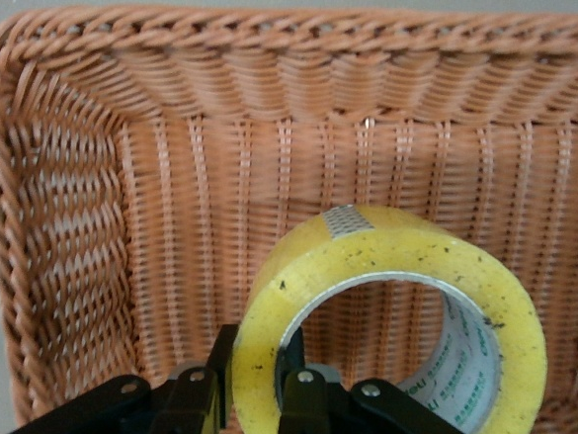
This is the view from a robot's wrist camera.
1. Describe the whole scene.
A black gripper at the bottom of the view holds a roll of yellowish tape by its ring. Behind it is a brown woven basket with a braided rim, and no other items can be seen in the basket.
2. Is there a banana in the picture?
No, there isn't one.
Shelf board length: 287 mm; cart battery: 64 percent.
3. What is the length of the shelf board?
287 mm
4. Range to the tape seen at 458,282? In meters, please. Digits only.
0.125
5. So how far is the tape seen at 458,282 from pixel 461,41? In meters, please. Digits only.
0.096
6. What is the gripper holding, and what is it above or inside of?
The gripper is holding a roll of yellow tape over a woven basket.
